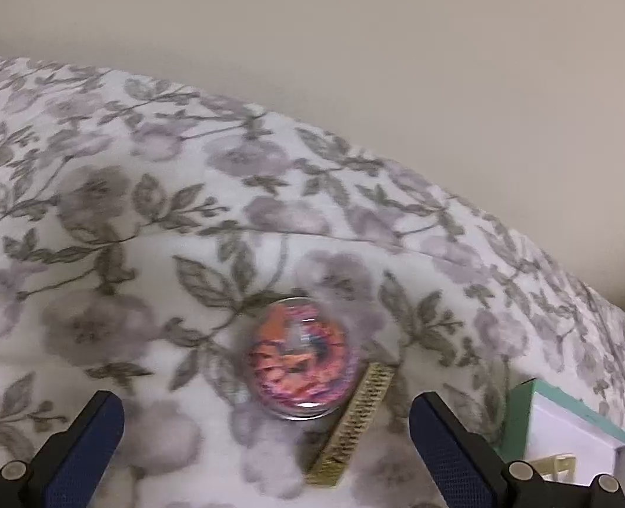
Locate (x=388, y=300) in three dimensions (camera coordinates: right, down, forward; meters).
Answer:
(0.058, 0.034, 0.269)

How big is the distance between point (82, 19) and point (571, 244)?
70.0cm

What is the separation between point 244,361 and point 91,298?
0.11 meters

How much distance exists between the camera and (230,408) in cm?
19.1

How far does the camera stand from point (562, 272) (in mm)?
381

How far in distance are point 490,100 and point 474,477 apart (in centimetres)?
35.8

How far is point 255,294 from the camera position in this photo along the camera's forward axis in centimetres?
23.9

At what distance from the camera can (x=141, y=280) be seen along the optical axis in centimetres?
22.0

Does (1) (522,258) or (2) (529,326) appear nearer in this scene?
(2) (529,326)

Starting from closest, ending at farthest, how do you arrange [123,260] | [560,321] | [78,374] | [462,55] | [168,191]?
1. [78,374]
2. [123,260]
3. [168,191]
4. [462,55]
5. [560,321]

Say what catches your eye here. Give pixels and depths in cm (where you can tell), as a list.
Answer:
- floral bedspread (31, 256): 20.2 cm
- domed glass paperweight (298, 367)

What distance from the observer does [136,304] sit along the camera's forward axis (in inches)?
8.24

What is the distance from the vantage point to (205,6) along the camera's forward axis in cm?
31.4

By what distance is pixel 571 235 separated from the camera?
1.260ft

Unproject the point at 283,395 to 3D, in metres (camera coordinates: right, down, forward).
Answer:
(-0.014, 0.076, 0.183)

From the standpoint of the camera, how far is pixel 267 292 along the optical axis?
0.24m

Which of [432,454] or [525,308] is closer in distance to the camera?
[432,454]

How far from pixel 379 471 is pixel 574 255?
402mm
